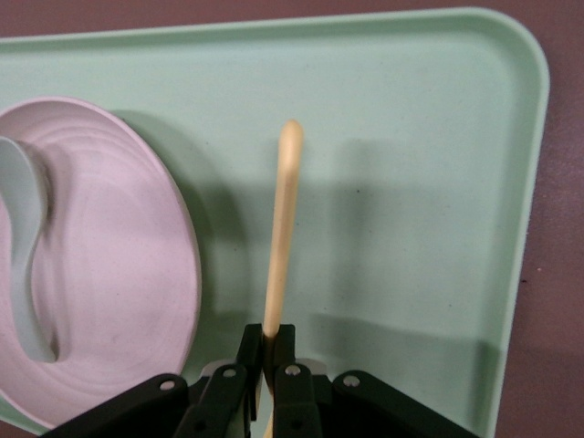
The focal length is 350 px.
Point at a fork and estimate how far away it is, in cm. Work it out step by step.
Pixel: (280, 229)
Edges: (264, 375), (293, 119)
Apparent span = sqrt((293 - 264)^2 + (375 - 119)^2) = 258 px
Real span ≈ 10.3 cm
Distance = focal length * real span / apparent span = 350 * 10.3 / 258 = 14.0 cm
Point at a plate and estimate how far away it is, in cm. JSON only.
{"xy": [119, 265], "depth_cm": 21.9}
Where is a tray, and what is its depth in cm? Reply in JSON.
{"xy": [429, 229], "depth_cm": 16.3}
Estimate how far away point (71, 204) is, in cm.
22.7
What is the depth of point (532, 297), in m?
0.15
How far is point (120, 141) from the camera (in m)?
0.20
